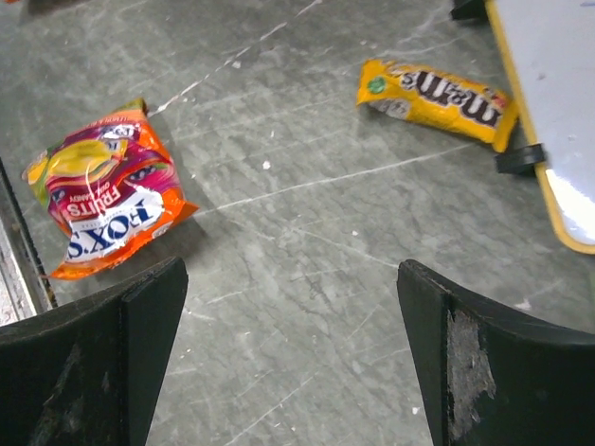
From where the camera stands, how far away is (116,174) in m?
0.310

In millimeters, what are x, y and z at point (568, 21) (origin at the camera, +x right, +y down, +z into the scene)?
(191, -142, 254)

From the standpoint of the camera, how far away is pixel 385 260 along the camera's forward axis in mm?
287

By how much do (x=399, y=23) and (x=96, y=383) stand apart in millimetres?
362

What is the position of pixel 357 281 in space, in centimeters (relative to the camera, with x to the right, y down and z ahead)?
(4.7, 4.5, 28.7)

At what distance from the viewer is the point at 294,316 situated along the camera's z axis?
29.0 centimetres

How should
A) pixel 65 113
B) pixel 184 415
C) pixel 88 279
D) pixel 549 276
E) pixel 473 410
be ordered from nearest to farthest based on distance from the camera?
pixel 473 410
pixel 549 276
pixel 184 415
pixel 88 279
pixel 65 113

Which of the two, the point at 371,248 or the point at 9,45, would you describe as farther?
the point at 9,45

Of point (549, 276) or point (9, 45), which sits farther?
point (9, 45)

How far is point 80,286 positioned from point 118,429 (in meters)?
0.281

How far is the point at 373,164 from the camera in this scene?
30.8 centimetres

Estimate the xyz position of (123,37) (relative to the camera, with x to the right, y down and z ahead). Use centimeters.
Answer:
(-18.6, -19.8, 39.7)

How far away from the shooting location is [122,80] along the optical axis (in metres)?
0.382

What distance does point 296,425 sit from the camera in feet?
0.887

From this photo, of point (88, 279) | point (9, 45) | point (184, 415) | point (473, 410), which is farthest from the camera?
point (9, 45)

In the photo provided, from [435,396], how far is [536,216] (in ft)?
0.730

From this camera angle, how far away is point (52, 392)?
0.069 m

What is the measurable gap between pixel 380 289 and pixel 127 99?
0.306m

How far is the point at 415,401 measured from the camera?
259mm

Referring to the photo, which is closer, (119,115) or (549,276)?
(549,276)

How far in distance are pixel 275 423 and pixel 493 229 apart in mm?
218

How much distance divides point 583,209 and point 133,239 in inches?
12.65

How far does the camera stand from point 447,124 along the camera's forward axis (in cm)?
27.6
